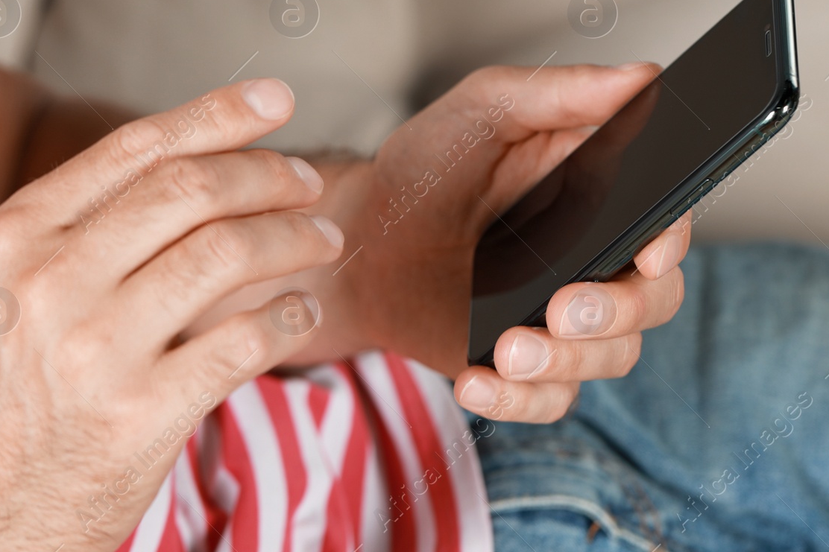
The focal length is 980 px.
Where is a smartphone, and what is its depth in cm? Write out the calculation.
Location: (640, 167)
Edge pixels: (469, 328), (795, 21)
Apparent size = sqrt((795 - 469)^2 + (328 - 21)^2) = 448 px
Real size ≈ 11.5 cm
Depth = focal length * real size / apparent size = 980 * 11.5 / 448 = 25.2 cm
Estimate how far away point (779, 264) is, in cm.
36.1
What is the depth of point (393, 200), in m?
0.354
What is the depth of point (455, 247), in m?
0.342
